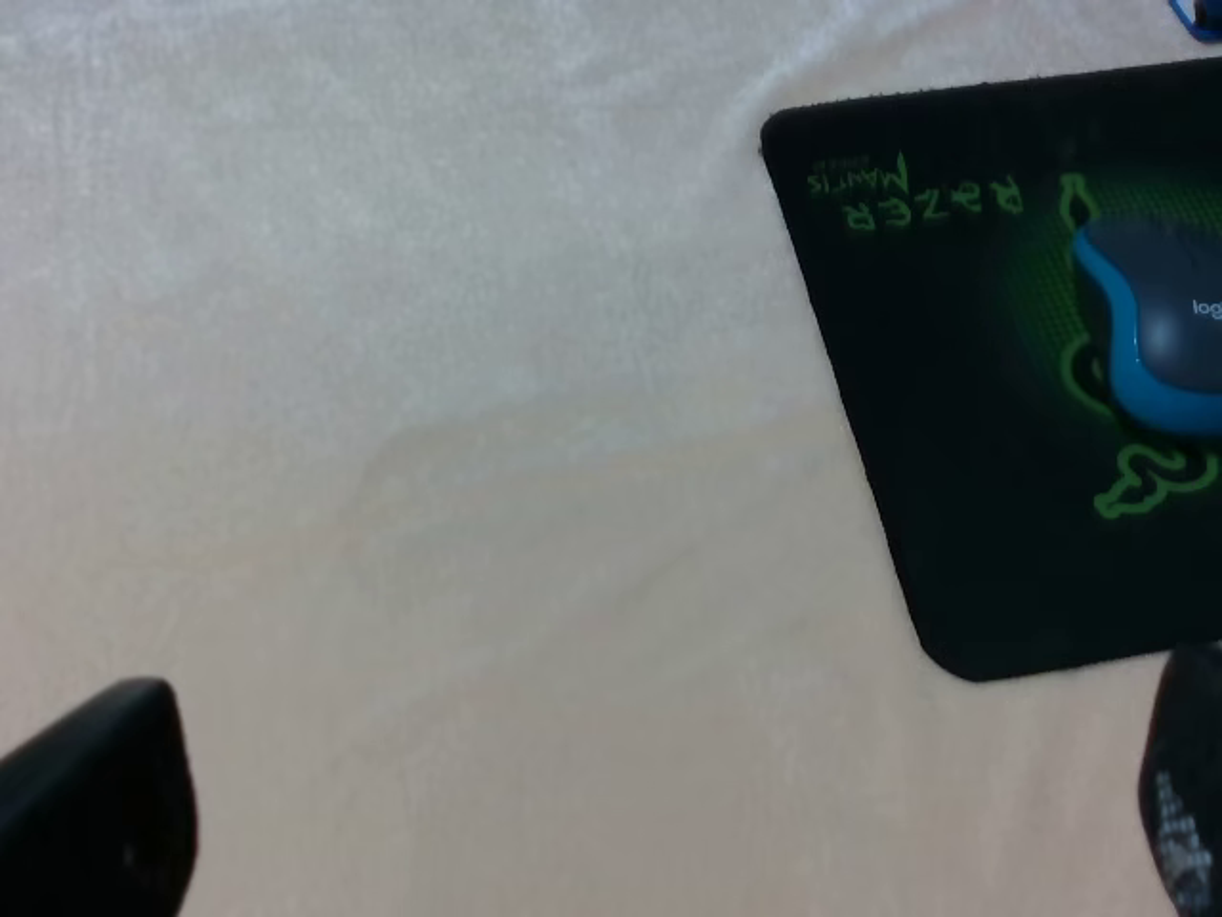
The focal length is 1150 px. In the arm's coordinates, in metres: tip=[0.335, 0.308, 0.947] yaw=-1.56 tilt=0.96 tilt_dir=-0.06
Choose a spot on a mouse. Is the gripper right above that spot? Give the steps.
Mouse: at (1156, 316)
Going straight down, the gripper lands: below the picture
Error right in the picture ~ 0.191 m
Error up in the picture ~ 0.203 m
Picture right, in the arm's axes = (cos(yaw), sin(yaw)) = (cos(-1.56), sin(-1.56)) = (0.011, -1.000)
Picture up, in the arm's axes = (-sin(yaw), cos(yaw)) = (1.000, 0.011)
Move = error right * picture right + error up * picture up = 0.191 * (0.011, -1.000) + 0.203 * (1.000, 0.011) = (0.205, -0.189) m
Goal = tip + move = (0.335, 0.308) + (0.205, -0.189) = (0.540, 0.119) m
Distance to move = sqrt(0.205**2 + (-0.189)**2) = 0.279 m
Lined up (within 0.02 m)? 0.279 >= 0.02, so no
